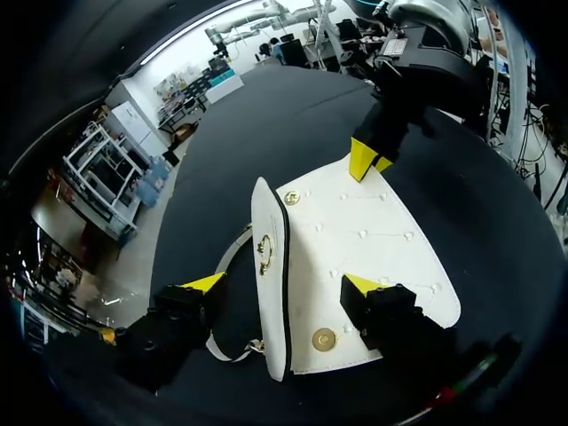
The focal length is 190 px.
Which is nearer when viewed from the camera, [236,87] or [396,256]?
[396,256]

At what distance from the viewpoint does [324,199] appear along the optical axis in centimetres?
18.4

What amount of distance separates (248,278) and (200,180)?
329 millimetres

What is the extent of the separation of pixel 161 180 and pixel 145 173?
0.40 m

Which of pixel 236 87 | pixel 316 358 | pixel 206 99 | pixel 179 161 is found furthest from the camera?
pixel 206 99

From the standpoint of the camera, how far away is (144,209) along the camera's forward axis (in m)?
2.86

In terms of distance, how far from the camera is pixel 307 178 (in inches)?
8.31

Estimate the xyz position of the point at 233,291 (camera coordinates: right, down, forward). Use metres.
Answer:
(-0.065, 0.104, 0.223)

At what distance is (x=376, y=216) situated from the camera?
14.8 cm

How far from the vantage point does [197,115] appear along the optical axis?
4.32 meters

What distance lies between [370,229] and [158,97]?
6232 millimetres

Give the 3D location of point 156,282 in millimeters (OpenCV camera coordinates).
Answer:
(-256, 143, 295)

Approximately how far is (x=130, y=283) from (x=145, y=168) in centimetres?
258.3

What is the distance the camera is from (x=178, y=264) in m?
0.30

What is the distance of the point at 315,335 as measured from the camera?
0.11 m

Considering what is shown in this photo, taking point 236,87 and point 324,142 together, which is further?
point 236,87

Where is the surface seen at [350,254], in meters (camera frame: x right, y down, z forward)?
(0.053, 0.034, 0.141)

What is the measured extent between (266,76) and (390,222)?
138.1 cm

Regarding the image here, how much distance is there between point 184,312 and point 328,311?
0.09 metres

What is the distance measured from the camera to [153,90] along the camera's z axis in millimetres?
3616

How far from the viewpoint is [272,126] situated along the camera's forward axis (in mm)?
463

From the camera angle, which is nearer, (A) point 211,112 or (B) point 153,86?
(A) point 211,112

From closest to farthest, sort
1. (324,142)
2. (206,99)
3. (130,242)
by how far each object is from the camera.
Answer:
(324,142) → (130,242) → (206,99)
